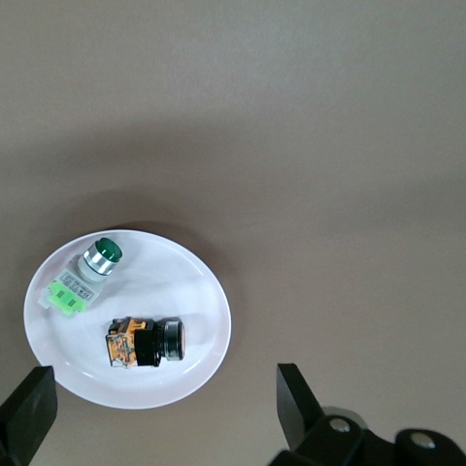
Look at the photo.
> How far across, left or right, is the pale round plate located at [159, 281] from the jaws?
1.5 cm to the left.
> find the forward offset of the pale round plate from the fingertips along the tool axis
A. 11.5 cm
B. 17.5 cm
C. 26.6 cm
D. 40.4 cm
B
